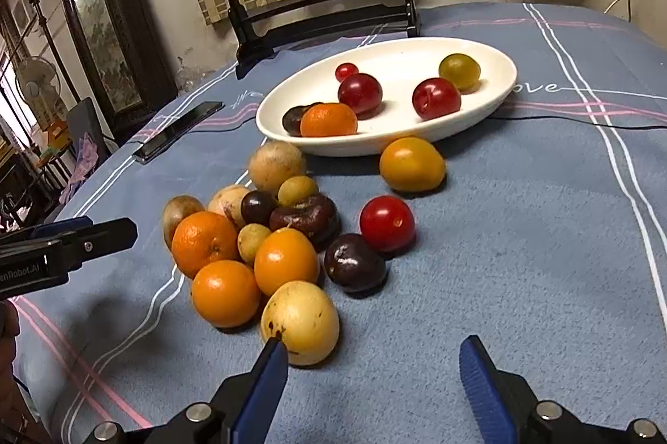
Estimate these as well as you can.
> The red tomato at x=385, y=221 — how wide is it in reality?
1.1 inches
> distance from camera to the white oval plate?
14.9 inches
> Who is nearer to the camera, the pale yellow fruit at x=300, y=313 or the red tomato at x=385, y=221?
the pale yellow fruit
